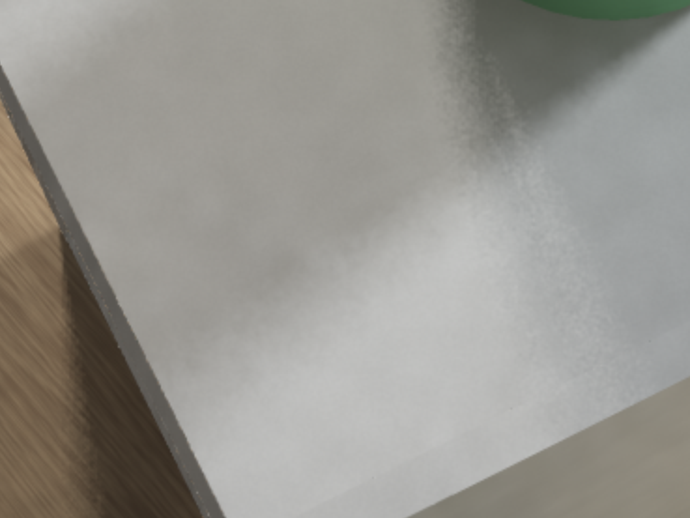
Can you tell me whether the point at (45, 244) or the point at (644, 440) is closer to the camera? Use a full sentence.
Between the point at (45, 244) and the point at (644, 440), the lens is nearest to the point at (644, 440).

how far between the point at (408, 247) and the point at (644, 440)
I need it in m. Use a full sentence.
The vector from the point at (408, 247) to the point at (644, 440) has a length of 0.076m.

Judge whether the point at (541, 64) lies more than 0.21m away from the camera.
yes

